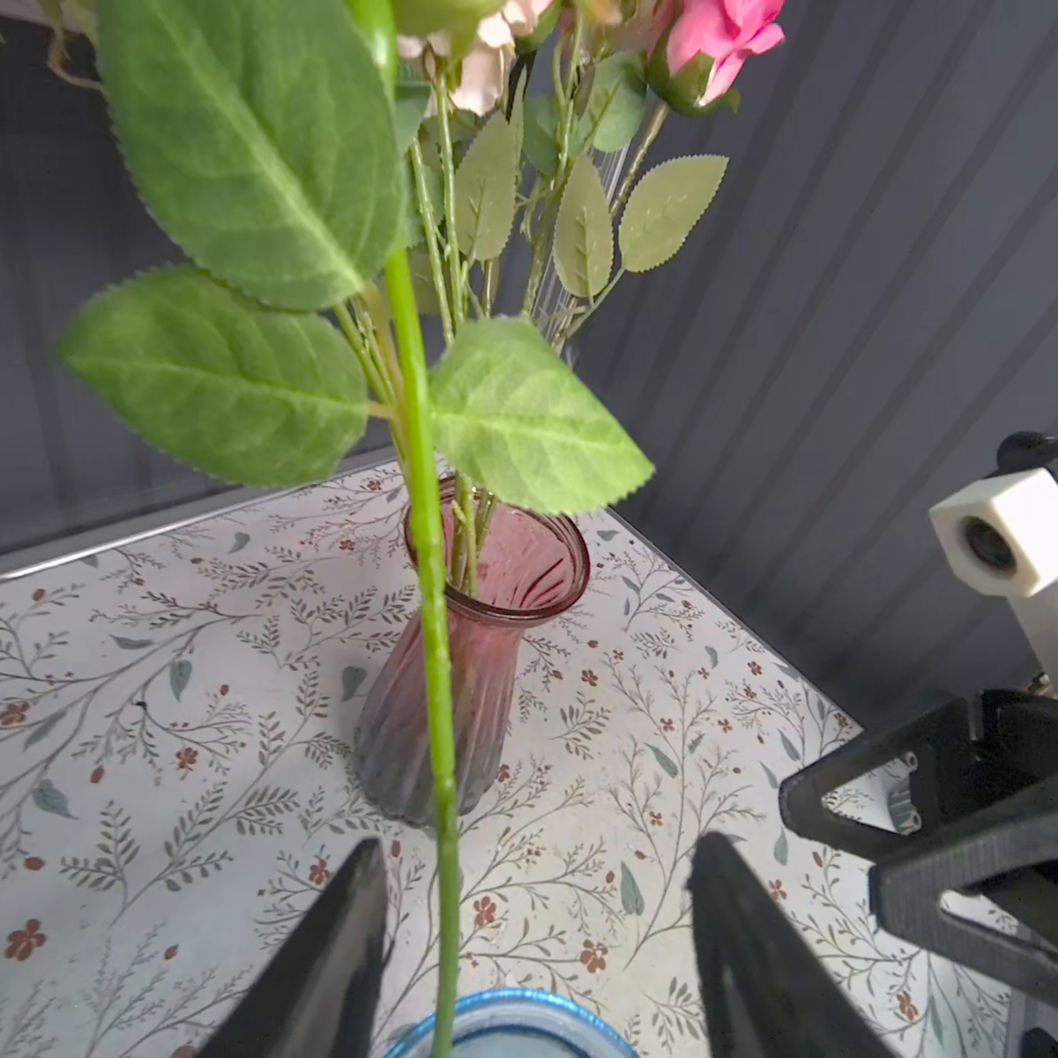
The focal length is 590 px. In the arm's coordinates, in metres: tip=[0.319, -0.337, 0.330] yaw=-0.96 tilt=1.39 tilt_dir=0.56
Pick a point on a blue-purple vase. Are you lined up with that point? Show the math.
Blue-purple vase: at (543, 1008)
Going straight down, the gripper lands at: (434, 1037)
Error right in the picture ≈ 0.032 m
Error up in the picture ≈ 0.012 m
Picture right, in the arm's axes = (cos(yaw), sin(yaw)) = (cos(-0.96), sin(-0.96)) = (0.574, -0.819)
Picture up, in the arm's axes = (-sin(yaw), cos(yaw)) = (0.819, 0.574)
Move = error right · picture right + error up · picture up = 0.032 · (0.574, -0.819) + 0.012 · (0.819, 0.574) = (0.028, -0.019) m
Target = tip + move = (0.319, -0.337) + (0.028, -0.019) = (0.347, -0.356) m
Distance to move = √(0.028² + (-0.019)²) = 0.034 m
Lined up (within 0.02 m)? 0.034 ≥ 0.02, so no
